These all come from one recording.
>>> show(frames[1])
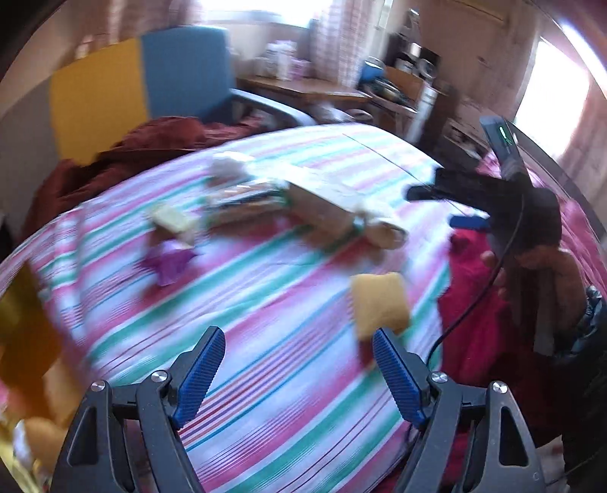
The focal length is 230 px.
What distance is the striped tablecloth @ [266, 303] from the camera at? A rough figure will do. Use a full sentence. Relative to the camera, the striped tablecloth @ [266, 303] sits at a depth of 23cm.
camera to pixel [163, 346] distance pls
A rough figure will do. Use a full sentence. The depth of pixel [163, 346] is 18cm.
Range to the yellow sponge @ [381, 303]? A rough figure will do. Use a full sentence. The yellow sponge @ [381, 303] sits 21cm from the camera.
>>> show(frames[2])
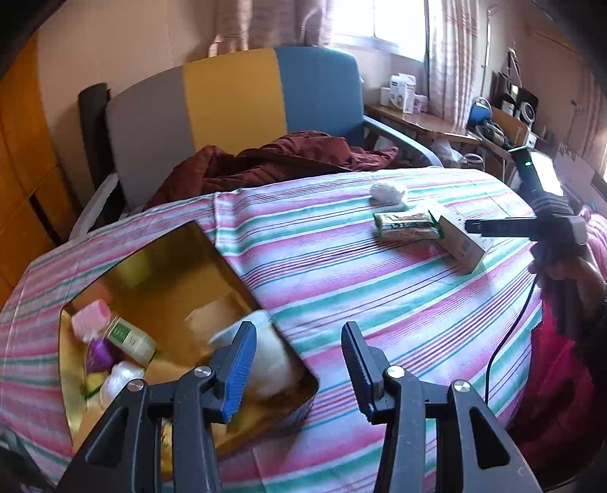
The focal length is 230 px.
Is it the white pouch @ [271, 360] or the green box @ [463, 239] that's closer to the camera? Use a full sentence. Of the white pouch @ [271, 360] and the green box @ [463, 239], the one in front from the camera's view is the white pouch.
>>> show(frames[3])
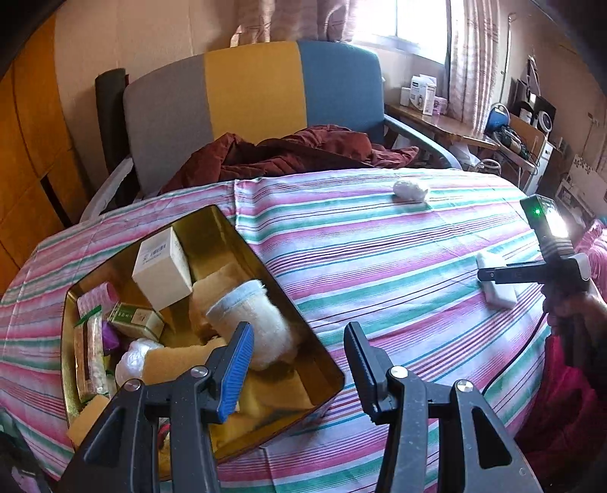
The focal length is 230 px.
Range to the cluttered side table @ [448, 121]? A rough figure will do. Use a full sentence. From the viewpoint of this photo, the cluttered side table @ [448, 121] is 93cm away.
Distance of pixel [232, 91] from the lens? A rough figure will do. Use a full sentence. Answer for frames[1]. The distance between the camera and pixel [232, 91] comes out to 77cm.
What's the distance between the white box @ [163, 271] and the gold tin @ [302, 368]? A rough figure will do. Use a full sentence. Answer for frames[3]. The white box @ [163, 271] and the gold tin @ [302, 368] are 17cm apart.
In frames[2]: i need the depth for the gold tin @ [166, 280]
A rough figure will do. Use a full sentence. The estimated depth of the gold tin @ [166, 280] from the camera is 30cm.
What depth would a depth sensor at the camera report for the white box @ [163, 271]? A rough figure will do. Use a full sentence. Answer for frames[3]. Looking through the camera, the white box @ [163, 271] is about 21cm away.
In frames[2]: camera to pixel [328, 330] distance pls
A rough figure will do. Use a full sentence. The camera sees pixel [328, 330] at a depth of 25cm.
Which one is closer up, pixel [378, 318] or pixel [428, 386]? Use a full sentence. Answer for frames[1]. Between pixel [378, 318] and pixel [428, 386], the one closer to the camera is pixel [428, 386].
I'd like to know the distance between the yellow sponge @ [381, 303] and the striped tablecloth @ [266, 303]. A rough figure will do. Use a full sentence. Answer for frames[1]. In the real scene, the yellow sponge @ [381, 303] and the striped tablecloth @ [266, 303] are separated by 11cm, point to point.
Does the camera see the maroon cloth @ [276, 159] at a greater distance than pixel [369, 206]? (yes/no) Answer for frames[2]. Yes
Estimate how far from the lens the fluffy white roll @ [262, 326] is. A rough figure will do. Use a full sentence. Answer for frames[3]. Measured from the camera, the fluffy white roll @ [262, 326] is 18cm away.
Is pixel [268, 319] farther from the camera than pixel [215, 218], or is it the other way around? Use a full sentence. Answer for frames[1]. For pixel [268, 319] versus pixel [215, 218], the deeper object is pixel [215, 218].
